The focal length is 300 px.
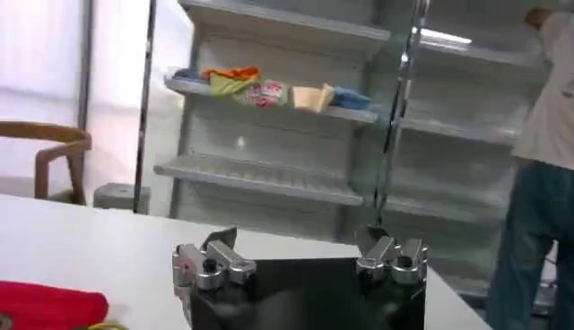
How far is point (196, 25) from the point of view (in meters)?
1.498

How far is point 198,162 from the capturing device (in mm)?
1428

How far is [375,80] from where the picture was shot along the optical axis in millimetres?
1359

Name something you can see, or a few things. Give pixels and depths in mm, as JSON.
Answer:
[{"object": "T-shirt", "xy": [46, 305], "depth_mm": 297}]

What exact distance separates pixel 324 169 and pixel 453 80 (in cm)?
74.5

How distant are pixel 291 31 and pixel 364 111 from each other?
0.482m

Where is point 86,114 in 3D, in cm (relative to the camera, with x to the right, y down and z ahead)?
(-126.0, -34.7, 181.5)

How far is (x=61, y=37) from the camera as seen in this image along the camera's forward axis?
5.711 feet

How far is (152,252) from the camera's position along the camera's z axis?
1.443ft

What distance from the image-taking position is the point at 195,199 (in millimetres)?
1628

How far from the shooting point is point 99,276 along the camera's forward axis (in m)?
0.361

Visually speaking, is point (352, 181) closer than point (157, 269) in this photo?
No

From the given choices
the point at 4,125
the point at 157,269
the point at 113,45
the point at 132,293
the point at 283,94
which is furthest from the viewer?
the point at 113,45

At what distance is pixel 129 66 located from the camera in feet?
5.802

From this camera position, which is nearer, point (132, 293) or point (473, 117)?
point (132, 293)

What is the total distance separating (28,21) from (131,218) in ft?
6.438

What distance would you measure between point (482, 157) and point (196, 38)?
5.069ft

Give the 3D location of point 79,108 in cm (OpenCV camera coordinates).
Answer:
(-129.6, -37.8, 180.3)
